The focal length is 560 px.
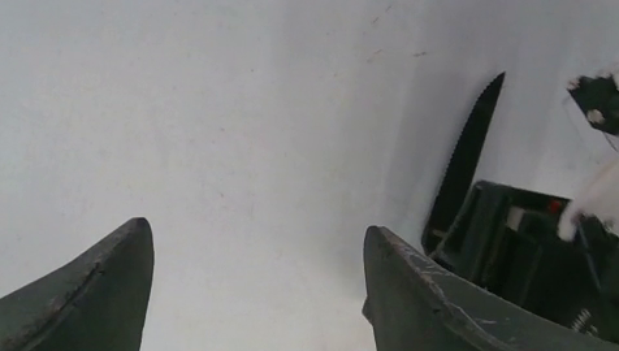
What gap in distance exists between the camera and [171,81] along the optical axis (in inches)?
11.91

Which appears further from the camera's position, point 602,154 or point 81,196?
point 602,154

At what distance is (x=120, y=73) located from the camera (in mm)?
294

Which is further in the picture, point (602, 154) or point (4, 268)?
point (602, 154)

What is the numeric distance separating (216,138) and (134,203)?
0.058 metres

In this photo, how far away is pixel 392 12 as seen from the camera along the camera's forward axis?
0.338 m

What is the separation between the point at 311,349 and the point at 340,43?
0.599 ft

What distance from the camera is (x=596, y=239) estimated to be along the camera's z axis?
220mm

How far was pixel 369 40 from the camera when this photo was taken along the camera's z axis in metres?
0.335

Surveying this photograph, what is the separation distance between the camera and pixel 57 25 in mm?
283

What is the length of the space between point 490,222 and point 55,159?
0.218 metres

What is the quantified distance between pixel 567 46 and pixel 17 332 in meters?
0.380

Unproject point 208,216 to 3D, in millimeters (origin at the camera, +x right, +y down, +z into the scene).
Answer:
(-58, 23, 314)

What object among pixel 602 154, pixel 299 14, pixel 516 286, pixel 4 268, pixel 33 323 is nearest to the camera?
pixel 33 323

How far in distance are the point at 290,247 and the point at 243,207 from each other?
0.122ft

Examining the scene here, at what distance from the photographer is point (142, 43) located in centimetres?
29.6

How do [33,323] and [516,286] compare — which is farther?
[516,286]

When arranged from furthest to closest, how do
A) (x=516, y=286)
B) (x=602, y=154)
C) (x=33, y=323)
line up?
(x=602, y=154) > (x=516, y=286) > (x=33, y=323)

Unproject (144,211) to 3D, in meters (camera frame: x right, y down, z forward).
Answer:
(-0.092, 0.020, 0.303)

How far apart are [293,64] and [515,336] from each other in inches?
10.24

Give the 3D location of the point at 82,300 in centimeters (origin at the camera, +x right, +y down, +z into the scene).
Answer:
(-3.9, 2.1, 9.2)

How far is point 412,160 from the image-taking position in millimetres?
349

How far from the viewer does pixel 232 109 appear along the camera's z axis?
313 millimetres
